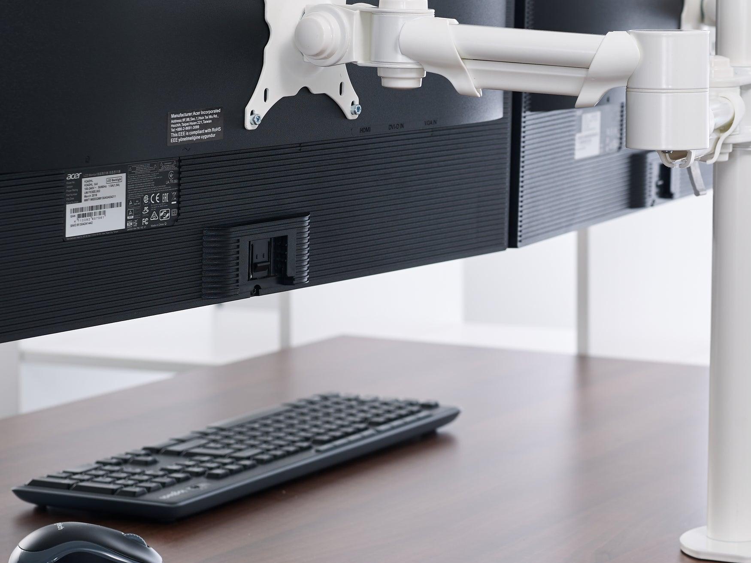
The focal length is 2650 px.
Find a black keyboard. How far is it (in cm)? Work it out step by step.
Location: (237, 455)
Edges: (21, 498), (457, 409)
Size in the image = √((457 − 21)² + (498 − 409)²) = 445 px
Physical size ≈ 34.1 cm
Depth = focal length × physical size / size in the image = 2650 × 34.1 / 445 = 203.1 cm
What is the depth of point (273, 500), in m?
1.976
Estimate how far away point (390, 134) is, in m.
1.832
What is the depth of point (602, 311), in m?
2.843
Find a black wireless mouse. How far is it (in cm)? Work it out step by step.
Location: (83, 558)
Edges: (9, 557), (160, 560)
Size in the image = √((160 − 9)² + (560 − 557)²) = 151 px
Physical size ≈ 10.0 cm
Depth = focal length × physical size / size in the image = 2650 × 10.0 / 151 = 175.5 cm
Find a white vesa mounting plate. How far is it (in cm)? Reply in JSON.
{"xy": [282, 31], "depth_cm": 170.8}
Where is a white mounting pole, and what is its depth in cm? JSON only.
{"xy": [747, 338], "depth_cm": 178.9}
